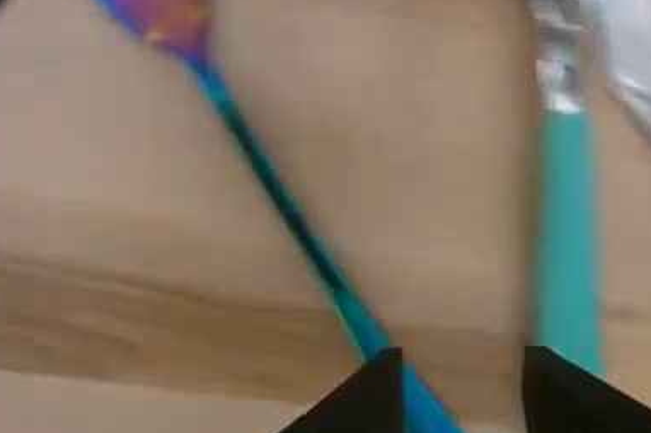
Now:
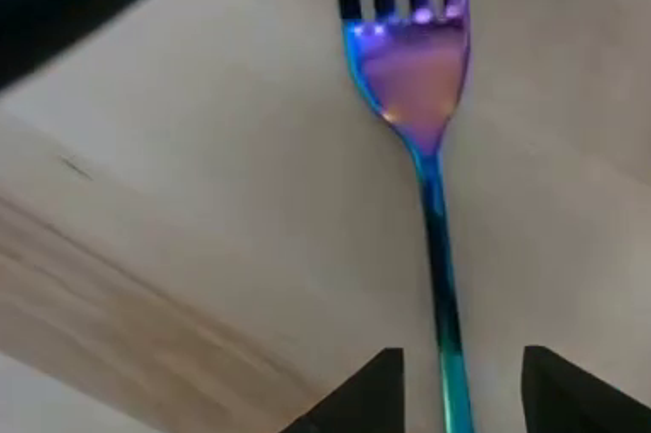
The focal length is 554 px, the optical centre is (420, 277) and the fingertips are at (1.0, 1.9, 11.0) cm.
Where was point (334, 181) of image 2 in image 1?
[135, 116]
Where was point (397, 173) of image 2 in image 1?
[188, 98]
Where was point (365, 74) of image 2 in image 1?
[117, 5]
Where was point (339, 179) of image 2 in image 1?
[139, 113]
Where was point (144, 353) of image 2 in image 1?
[46, 319]
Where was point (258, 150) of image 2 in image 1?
[57, 109]
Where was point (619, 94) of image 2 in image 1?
out of view
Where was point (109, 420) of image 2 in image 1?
[44, 385]
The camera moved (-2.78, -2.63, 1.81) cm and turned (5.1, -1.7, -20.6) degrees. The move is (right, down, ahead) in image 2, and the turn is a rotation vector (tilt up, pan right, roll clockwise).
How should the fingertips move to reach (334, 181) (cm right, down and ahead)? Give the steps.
In image 1: (135, 116)
Lens distortion: small
With the camera's turn undone = (135, 116) rotated by (-5.1, 1.7, 20.6) degrees = (226, 86)
Disparity in x = 226 - 334 = -108 px
Pixels from centre = 226 - 420 = -194 px
Depth = (focal length * move right - pixels from centre * move ahead) / disparity = (554 * (-2.78) - (-194) * 1.81) / (-108) = (-1540.12 - (-351.14)) / (-108) = -1188.98 / (-108) = 11.0 cm
Right of the camera = (x - centre x) * depth / focal length = (334 - 420) * 11.0 / 554 = -1.7 cm
Down from the camera = (y - centre y) * depth / focal length = (181 - 277) * 11.0 / 554 = -1.9 cm
From the fingertips = (right, down, depth) - fingertips = (-1.7, -1.9, 11.0) - (1.0, 1.9, 11.0) = (-2.7, -3.8, 0.0) cm
Is that point where the fingertips would close? no
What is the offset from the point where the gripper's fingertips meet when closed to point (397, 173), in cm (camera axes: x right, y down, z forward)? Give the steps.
In image 1: (188, 98)
Lens distortion: small
With the camera's turn undone = (188, 98) rotated by (-5.1, 1.7, 20.6) degrees = (279, 88)
Disparity in x = 279 - 397 = -118 px
Pixels from centre = 279 - 420 = -141 px
Depth = (focal length * move right - pixels from centre * move ahead) / disparity = (554 * (-2.78) - (-141) * 1.81) / (-118) = (-1540.12 - (-255.21)) / (-118) = -1284.91 / (-118) = 10.9 cm
Right of the camera = (x - centre x) * depth / focal length = (397 - 420) * 10.9 / 554 = -0.5 cm
Down from the camera = (y - centre y) * depth / focal length = (173 - 277) * 10.9 / 554 = -2.0 cm
From the fingertips = (right, down, depth) - fingertips = (-0.5, -2.0, 10.9) - (1.0, 1.9, 11.0) = (-1.5, -3.9, -0.1) cm
Is that point where the fingertips would close? no
